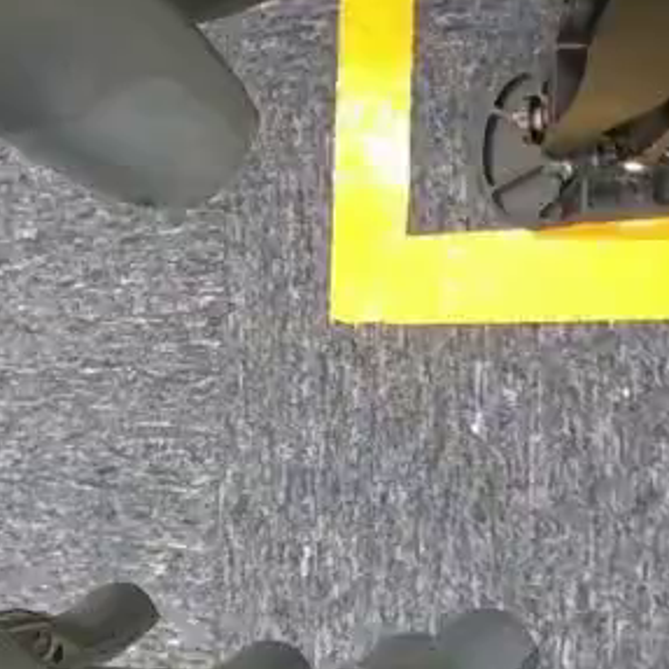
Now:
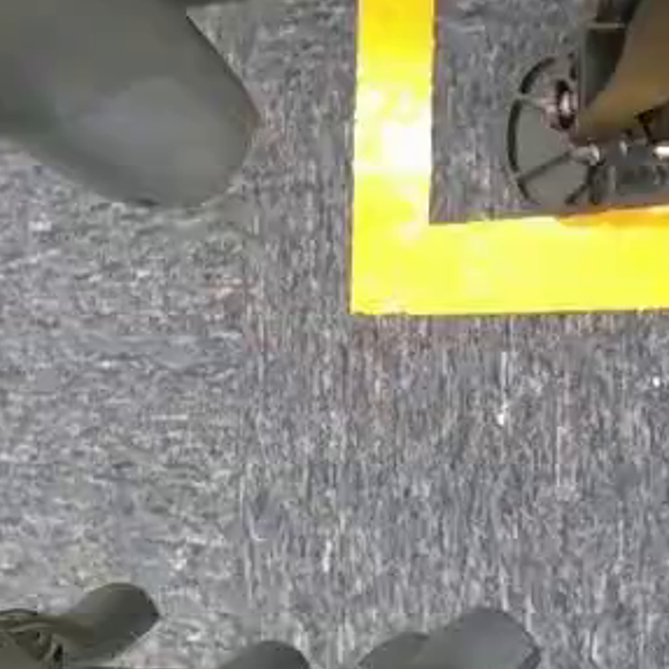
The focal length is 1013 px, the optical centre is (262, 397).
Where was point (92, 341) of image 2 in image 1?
[75, 347]
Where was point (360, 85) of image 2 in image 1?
[339, 97]
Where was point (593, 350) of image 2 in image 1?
[565, 361]
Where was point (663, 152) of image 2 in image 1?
[632, 167]
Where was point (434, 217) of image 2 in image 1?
[413, 228]
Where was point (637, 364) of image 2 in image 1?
[608, 375]
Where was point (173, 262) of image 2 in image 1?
[156, 270]
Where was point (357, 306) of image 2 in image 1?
[337, 315]
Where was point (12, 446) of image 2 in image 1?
out of view
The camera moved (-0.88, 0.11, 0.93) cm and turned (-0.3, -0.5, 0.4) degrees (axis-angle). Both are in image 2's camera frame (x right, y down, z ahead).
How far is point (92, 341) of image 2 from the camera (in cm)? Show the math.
In image 1: (75, 347)
Lens distortion: small
With the camera's turn undone = (75, 347) rotated by (0.3, 0.5, -0.4) degrees = (84, 343)
Parallax in x = 84 − 92 = -8 px, too small to triangulate
Estimated depth ≈ 85.0 cm
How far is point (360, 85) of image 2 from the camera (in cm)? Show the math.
In image 1: (339, 97)
Lens distortion: small
With the camera's turn undone = (339, 97) rotated by (0.3, 0.5, -0.4) degrees = (346, 90)
Parallax in x = 346 − 360 = -14 px
Pixels from centre = 346 − 262 = 84 px
Depth = (focal length × move right − pixels from centre × move ahead) ÷ parallax = (1013 × (-0.88) − 84 × 0.93) ÷ (-14) = (-891.44 − 78.12) ÷ (-14) = -969.56 ÷ (-14) = 69.3 cm
